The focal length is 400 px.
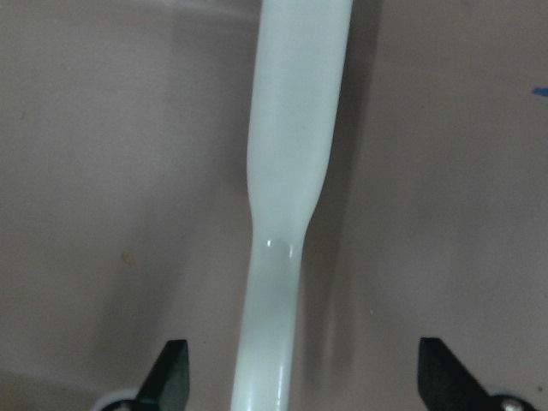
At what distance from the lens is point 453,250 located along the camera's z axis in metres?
0.232

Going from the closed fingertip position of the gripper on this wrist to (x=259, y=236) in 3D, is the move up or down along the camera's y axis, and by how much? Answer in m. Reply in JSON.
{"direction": "up", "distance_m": 0.044}

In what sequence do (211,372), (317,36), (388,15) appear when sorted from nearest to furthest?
(317,36)
(388,15)
(211,372)

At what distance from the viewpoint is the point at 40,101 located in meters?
0.234

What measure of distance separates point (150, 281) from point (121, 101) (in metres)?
0.108

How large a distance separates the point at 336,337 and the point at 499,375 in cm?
10.1

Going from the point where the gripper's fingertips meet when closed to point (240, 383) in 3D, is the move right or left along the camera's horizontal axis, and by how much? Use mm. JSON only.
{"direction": "left", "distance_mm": 28}

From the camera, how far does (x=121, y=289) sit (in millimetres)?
243

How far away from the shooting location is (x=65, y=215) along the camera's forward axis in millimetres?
240

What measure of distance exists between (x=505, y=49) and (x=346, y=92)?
0.091 m

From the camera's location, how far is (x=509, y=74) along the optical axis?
0.725ft

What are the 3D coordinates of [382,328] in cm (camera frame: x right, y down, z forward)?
(6.4, 7.3, 23.9)

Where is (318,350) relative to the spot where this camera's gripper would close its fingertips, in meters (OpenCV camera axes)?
(0.014, 0.030, 0.081)

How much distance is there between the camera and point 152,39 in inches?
8.97

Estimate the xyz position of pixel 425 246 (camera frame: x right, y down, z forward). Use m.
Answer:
(0.088, 0.023, 0.233)

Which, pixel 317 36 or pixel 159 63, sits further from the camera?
pixel 159 63

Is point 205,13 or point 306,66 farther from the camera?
point 205,13

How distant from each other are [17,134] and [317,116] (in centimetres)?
18.3

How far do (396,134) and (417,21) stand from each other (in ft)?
0.205

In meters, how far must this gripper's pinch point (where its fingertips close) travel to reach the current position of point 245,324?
0.031

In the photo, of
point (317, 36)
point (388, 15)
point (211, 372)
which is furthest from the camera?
point (211, 372)

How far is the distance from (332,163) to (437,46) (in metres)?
0.087

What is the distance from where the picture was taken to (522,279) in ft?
0.762

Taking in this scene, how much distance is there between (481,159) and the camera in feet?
0.743

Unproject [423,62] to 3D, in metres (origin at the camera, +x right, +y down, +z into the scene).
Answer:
(0.082, -0.081, 0.222)

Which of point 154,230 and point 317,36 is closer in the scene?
point 317,36

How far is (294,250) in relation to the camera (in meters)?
0.180
